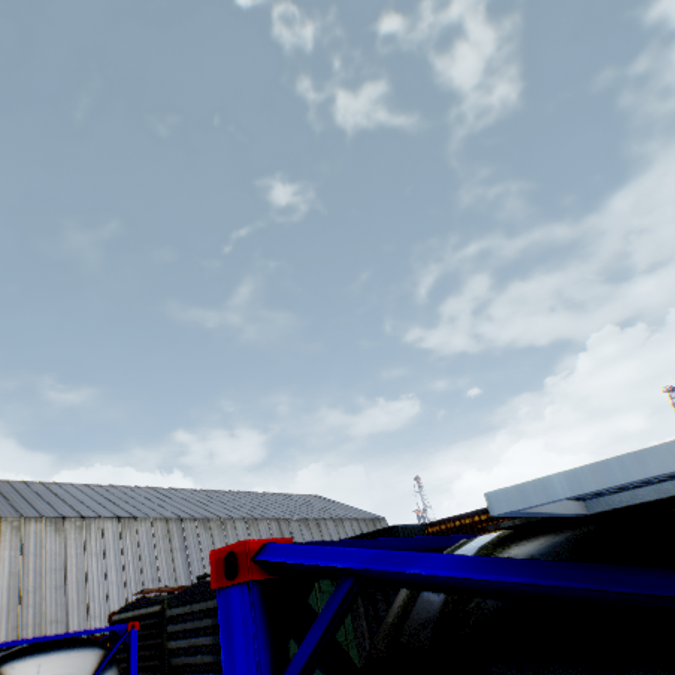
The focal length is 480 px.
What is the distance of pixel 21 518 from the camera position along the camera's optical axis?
3116 centimetres

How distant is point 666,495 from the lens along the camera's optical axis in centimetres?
152

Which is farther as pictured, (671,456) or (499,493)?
(499,493)

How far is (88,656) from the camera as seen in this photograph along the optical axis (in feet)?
26.4

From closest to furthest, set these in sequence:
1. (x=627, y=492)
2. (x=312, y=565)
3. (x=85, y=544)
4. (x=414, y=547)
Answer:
(x=312, y=565) → (x=627, y=492) → (x=414, y=547) → (x=85, y=544)

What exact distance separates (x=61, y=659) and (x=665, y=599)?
10.2 metres

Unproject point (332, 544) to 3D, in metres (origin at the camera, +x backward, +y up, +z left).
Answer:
(-1.88, -0.86, 0.03)

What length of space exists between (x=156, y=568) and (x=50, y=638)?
107 ft

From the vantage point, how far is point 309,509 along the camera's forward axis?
57130 millimetres

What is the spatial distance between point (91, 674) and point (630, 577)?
10.2 metres

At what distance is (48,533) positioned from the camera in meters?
31.8

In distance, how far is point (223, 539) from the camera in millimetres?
42105

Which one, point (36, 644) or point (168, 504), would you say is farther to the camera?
point (168, 504)

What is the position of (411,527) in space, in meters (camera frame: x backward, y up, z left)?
(-26.57, -10.96, -3.94)

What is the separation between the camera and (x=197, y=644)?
10705 millimetres

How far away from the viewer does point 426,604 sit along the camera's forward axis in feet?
5.47

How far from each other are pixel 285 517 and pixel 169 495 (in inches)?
508

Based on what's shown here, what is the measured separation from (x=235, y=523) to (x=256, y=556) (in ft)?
155

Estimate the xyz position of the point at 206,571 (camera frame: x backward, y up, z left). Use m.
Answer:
(-38.79, -20.60, 11.38)

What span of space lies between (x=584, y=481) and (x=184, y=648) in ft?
43.5

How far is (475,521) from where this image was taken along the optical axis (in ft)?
84.8

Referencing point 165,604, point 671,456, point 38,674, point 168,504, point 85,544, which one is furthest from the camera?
point 168,504
